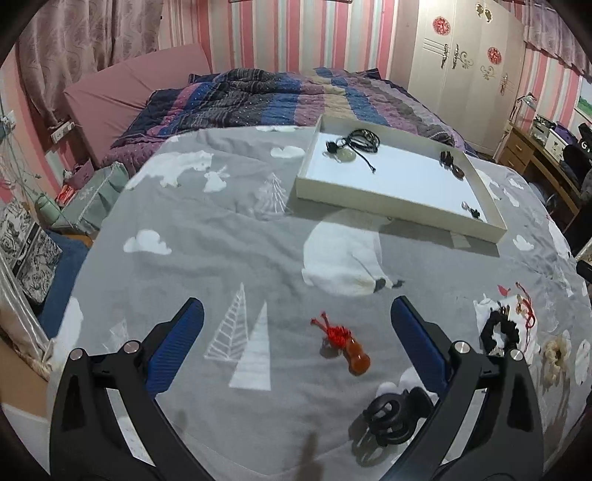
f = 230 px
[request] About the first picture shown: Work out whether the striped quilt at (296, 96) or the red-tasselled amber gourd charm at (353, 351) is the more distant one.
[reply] The striped quilt.
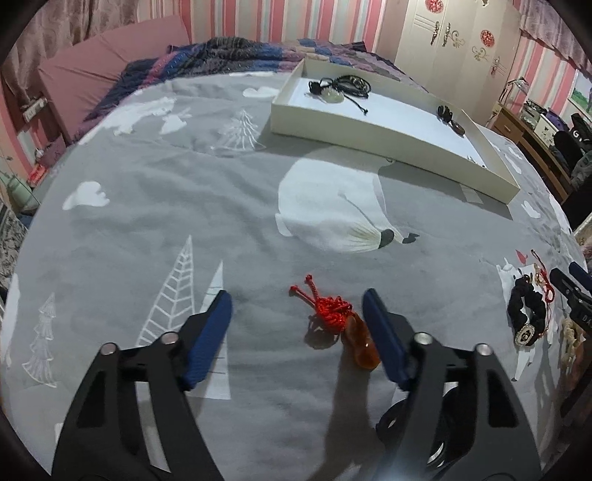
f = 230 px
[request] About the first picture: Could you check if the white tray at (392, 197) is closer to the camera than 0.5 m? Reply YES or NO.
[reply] YES.
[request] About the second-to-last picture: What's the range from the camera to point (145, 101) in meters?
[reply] 1.203 m.
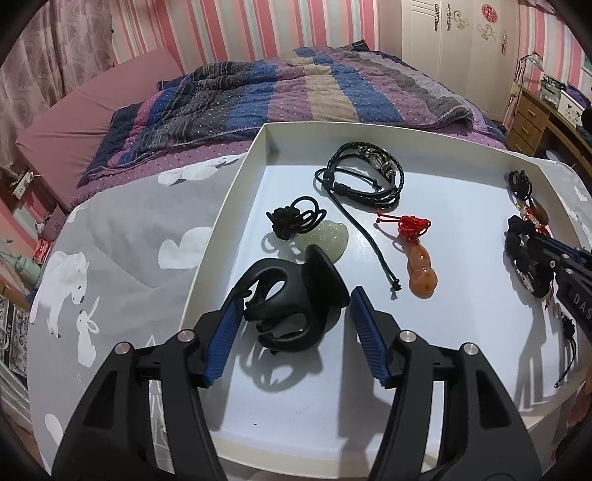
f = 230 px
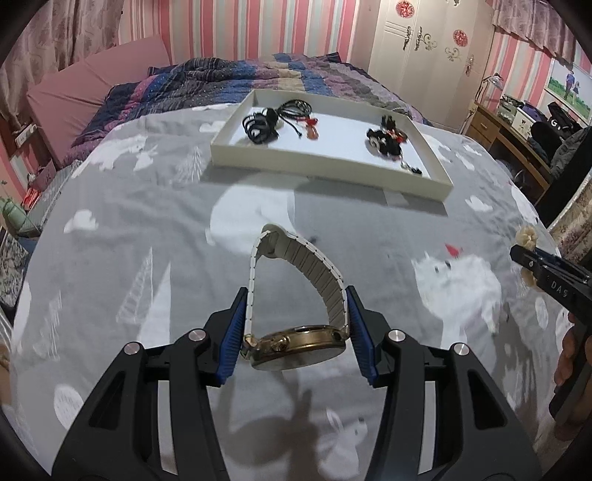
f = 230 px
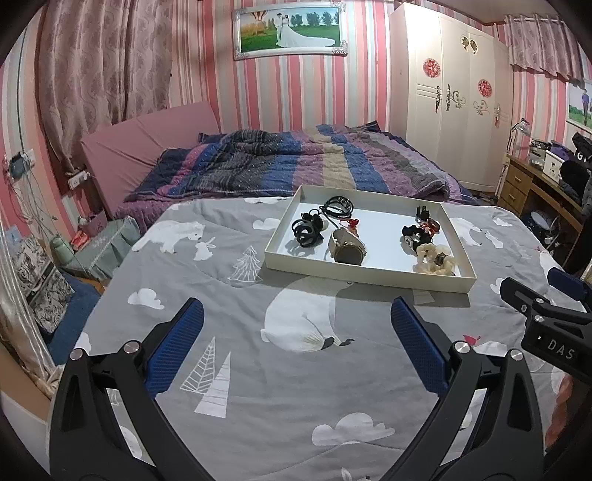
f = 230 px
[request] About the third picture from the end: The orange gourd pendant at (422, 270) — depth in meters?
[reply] 0.127 m.
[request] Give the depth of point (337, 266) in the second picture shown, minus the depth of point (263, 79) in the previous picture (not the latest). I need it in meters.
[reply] -1.131 m.
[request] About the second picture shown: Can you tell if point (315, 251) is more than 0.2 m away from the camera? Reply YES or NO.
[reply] NO.
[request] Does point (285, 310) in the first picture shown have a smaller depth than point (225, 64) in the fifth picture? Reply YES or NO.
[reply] YES.
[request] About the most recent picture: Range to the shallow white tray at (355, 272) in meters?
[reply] 0.309 m.
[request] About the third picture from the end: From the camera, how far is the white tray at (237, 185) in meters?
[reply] 0.152 m.
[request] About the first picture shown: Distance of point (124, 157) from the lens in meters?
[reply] 0.928 m.
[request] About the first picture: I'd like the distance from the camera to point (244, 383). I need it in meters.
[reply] 0.157 m.
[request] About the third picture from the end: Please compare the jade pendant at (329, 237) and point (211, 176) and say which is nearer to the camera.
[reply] The jade pendant at (329, 237).
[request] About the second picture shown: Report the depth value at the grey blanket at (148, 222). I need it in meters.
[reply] 0.145 m.
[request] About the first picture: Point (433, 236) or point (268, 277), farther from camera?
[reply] Point (433, 236).
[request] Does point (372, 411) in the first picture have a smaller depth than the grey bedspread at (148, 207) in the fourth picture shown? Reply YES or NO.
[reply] YES.
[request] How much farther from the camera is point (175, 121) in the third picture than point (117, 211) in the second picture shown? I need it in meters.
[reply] 0.747 m.
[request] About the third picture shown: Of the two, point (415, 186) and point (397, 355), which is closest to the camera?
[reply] Point (397, 355).
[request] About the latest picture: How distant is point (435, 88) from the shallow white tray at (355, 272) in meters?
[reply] 2.488 m.
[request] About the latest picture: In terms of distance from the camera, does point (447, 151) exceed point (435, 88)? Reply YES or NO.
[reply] YES.
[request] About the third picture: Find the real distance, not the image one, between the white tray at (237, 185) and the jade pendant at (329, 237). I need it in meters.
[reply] 0.072 m.
